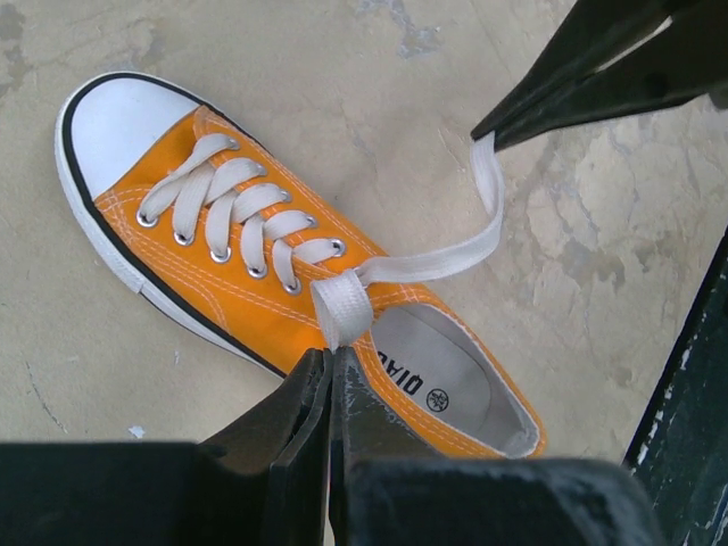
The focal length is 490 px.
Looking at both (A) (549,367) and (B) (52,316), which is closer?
(B) (52,316)

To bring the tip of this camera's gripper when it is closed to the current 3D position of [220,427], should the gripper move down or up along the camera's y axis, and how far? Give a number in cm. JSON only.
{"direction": "down", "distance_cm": 4.7}

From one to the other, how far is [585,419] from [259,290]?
0.668 feet

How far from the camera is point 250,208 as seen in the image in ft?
0.659

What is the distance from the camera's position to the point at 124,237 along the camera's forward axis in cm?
20.5

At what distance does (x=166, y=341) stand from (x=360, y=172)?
13.6 cm

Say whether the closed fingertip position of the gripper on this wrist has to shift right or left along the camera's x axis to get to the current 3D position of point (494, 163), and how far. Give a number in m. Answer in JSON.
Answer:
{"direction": "right", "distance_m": 0.059}

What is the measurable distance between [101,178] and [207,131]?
48 mm

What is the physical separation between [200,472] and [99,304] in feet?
0.733

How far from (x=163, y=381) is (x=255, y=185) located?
0.339ft

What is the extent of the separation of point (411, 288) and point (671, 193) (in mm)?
242

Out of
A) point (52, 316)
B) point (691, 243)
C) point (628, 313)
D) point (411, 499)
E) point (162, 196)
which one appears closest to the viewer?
point (411, 499)

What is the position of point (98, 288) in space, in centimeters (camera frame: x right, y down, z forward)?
(-12.6, 0.7, 22.8)

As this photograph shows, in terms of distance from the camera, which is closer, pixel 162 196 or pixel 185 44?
pixel 162 196

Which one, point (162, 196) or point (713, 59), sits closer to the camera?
point (713, 59)

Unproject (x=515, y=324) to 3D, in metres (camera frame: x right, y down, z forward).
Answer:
(0.087, 0.030, 0.283)

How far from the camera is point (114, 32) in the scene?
0.255m

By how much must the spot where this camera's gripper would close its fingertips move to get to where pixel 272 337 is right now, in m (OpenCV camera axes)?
(-0.030, 0.001, 0.061)

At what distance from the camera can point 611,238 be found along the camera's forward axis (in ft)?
1.027

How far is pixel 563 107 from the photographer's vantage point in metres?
0.162

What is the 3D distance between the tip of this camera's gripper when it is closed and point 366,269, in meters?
0.052

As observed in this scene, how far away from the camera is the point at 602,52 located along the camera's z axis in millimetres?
144

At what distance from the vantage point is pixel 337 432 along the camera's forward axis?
84mm

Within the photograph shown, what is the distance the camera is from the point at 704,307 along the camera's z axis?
1.046ft

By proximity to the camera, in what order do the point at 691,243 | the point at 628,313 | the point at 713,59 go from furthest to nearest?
the point at 691,243
the point at 628,313
the point at 713,59

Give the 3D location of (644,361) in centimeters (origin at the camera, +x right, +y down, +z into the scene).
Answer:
(17.3, 5.4, 30.1)

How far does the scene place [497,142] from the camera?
0.190m
